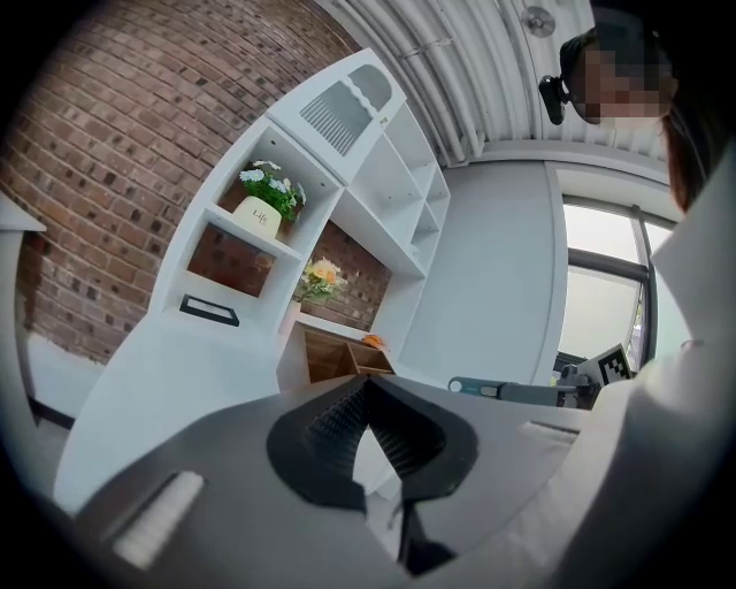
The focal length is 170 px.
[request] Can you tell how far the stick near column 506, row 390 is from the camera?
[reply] Around 16.5 centimetres.
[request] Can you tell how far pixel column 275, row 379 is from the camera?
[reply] Around 28.2 centimetres.
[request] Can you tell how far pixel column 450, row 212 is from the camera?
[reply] Around 140.1 centimetres.
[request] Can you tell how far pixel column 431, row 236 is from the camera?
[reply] Around 103.4 centimetres.
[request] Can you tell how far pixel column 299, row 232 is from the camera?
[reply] Around 50.6 centimetres.
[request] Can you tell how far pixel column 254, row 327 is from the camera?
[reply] Around 44.9 centimetres.
